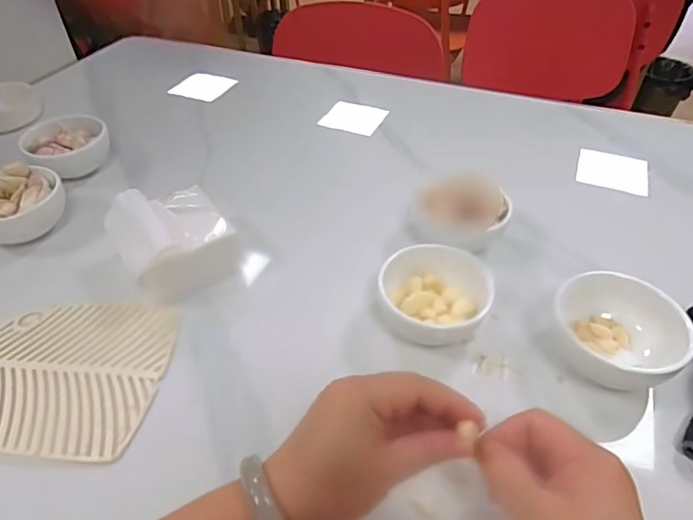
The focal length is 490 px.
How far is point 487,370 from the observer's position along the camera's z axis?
387 millimetres

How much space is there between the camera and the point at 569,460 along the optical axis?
24.2cm

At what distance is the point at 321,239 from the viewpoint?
1.732 feet

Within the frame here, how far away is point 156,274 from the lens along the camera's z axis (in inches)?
16.96

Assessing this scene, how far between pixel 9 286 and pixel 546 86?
1199 millimetres

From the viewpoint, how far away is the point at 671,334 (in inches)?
14.69

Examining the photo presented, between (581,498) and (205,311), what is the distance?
1.066 feet

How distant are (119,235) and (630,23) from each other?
45.09 inches

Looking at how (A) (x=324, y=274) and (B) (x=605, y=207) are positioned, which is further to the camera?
(B) (x=605, y=207)

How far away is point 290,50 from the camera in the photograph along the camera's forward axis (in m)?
0.974

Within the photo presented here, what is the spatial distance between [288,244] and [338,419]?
11.49 inches

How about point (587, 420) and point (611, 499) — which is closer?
point (611, 499)

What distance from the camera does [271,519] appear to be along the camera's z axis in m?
0.243

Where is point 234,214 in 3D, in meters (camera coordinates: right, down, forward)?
(-0.126, -0.051, 0.556)

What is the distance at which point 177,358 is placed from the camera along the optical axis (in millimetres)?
414

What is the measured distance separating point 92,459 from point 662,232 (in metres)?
0.610

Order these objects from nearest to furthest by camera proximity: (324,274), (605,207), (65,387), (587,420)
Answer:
(587,420), (65,387), (324,274), (605,207)

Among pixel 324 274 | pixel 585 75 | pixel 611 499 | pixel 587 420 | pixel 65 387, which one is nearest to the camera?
pixel 611 499

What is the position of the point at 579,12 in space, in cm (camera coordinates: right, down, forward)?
(52.3, -55.6, 110.6)

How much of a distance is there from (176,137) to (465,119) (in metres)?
0.392

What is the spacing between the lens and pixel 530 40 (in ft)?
3.857

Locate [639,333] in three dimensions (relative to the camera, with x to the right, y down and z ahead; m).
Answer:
(0.230, 0.058, 0.387)

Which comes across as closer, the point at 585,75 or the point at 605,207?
the point at 605,207
